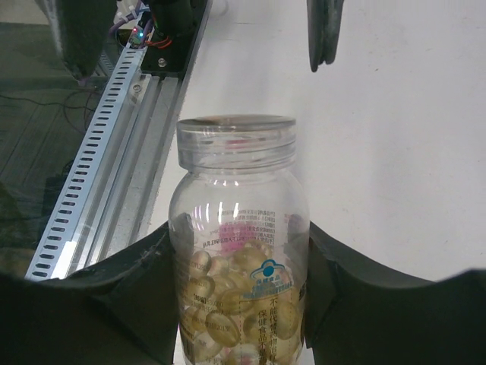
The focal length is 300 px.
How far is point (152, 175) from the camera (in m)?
0.378
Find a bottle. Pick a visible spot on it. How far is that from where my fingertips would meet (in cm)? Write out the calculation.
Where the fingertips would meet: pixel (241, 219), depth ≈ 14.9 cm
Bottle: pixel (238, 211), depth ≈ 8.9 cm
Forward = object depth - fingertip depth = 8.9 - 14.9 = -6.0 cm
Right of the fingertips ≈ 0.0 cm
Down from the fingertips ≈ -1.0 cm
Total distance = sqrt(forward^2 + right^2 + down^2) = sqrt((-6.0)^2 + 0.0^2 + (-1.0)^2) = 6.1 cm
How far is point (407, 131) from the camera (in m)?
0.381
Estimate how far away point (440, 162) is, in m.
0.360
